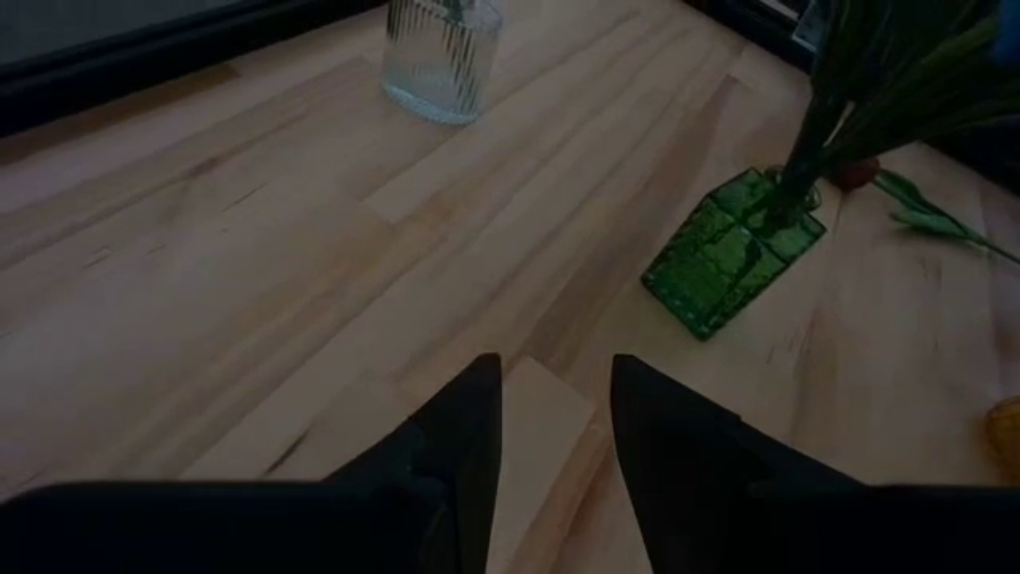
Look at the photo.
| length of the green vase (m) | 0.073 |
